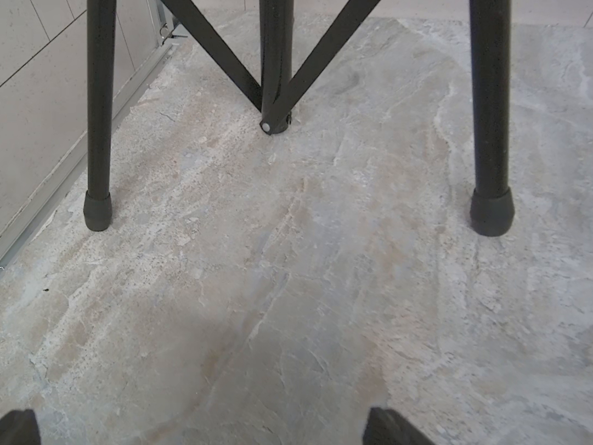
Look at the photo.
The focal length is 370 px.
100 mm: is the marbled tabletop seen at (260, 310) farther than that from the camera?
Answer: yes
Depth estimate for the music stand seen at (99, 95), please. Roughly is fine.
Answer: approximately 166 mm
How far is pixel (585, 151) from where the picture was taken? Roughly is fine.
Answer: approximately 268 mm
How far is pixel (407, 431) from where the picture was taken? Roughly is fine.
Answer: approximately 91 mm
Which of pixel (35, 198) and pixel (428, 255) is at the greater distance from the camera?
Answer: pixel (35, 198)
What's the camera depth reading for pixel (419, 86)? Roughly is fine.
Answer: approximately 305 mm
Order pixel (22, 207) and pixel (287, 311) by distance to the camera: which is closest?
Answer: pixel (287, 311)
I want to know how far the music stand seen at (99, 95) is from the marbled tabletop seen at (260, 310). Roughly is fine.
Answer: approximately 134 mm
